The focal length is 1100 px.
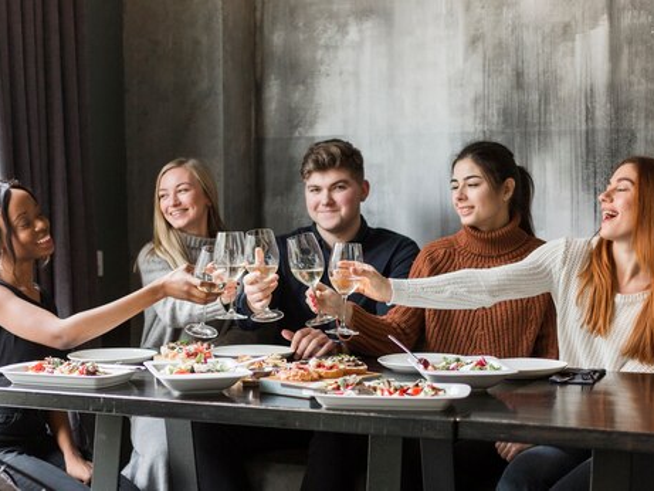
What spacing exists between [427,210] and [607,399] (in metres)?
2.04

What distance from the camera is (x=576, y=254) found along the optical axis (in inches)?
114

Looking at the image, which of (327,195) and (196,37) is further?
(196,37)

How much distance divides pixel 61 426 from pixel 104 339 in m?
1.42

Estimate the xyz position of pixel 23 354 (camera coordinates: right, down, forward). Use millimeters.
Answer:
(-763, 273, 2751)

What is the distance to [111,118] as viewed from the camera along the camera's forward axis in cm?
437

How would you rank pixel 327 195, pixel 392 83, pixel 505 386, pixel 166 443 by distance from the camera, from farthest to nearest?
pixel 392 83, pixel 327 195, pixel 166 443, pixel 505 386

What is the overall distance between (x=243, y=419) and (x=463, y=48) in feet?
7.58

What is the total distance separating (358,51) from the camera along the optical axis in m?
4.24

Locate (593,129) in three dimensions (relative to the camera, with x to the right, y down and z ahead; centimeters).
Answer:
(93, -40, 386)

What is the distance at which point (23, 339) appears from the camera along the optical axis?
276 centimetres

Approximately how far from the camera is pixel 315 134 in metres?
4.33

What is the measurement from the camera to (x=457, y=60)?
4068 mm

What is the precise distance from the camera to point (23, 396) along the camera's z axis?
2284 millimetres

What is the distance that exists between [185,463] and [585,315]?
3.54ft

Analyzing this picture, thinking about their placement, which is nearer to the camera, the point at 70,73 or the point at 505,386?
the point at 505,386

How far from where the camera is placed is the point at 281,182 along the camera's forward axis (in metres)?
4.40

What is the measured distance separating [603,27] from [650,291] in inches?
57.4

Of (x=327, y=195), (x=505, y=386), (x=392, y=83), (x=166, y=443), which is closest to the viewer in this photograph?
(x=505, y=386)

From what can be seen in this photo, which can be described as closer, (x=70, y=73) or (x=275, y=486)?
(x=275, y=486)

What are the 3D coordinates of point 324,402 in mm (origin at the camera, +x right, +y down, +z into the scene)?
(-5, 294, 2069)

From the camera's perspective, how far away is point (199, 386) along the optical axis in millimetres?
2242

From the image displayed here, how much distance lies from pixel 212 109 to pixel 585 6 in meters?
1.45
